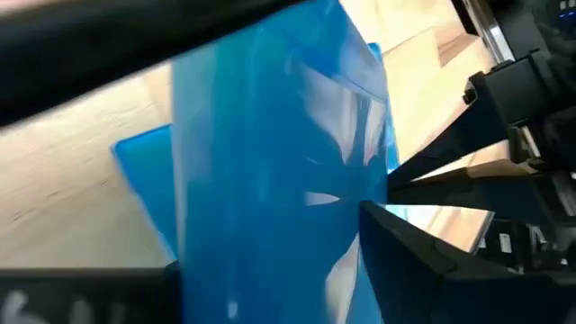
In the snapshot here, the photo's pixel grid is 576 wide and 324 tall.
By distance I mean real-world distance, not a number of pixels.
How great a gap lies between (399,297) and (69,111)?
4.65 inches

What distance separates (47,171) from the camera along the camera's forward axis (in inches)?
3.73

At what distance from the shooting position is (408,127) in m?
0.256

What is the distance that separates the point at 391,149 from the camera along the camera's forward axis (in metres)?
0.217

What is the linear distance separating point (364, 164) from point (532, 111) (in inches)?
2.63

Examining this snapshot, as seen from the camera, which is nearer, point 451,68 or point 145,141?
point 145,141

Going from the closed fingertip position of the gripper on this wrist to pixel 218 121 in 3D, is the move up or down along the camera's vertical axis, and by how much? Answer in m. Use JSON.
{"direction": "up", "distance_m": 0.030}

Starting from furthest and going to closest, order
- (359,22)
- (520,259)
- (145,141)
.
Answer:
(520,259) > (359,22) > (145,141)

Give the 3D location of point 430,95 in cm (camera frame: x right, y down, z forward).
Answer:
(13.9, -6.8, 28.6)

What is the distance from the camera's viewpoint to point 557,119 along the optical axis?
11.1 cm

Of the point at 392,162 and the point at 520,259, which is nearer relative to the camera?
the point at 392,162

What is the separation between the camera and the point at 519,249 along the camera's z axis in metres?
0.565

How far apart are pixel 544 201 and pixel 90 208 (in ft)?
0.560

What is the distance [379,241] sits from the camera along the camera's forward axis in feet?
0.278

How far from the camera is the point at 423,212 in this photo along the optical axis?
10.97 inches

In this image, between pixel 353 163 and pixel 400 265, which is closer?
pixel 400 265

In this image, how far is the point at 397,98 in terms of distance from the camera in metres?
0.242

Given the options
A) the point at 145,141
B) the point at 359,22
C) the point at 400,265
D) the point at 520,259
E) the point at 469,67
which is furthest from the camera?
the point at 520,259

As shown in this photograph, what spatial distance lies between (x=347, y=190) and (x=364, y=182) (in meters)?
0.015

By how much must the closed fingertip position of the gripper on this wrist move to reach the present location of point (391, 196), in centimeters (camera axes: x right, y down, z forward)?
(4.1, -0.3, 3.7)

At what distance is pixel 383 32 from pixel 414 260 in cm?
21.0

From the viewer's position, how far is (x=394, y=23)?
0.238 metres

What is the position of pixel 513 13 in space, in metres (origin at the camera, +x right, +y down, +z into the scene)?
(0.094, -0.064, 0.121)

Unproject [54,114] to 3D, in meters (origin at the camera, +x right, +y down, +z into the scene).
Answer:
(-0.078, -0.017, 0.096)

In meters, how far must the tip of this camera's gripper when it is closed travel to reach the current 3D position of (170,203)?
0.059

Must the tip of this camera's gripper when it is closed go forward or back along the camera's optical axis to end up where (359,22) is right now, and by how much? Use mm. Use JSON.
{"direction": "forward", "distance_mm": 97}

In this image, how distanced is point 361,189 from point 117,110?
0.101 meters
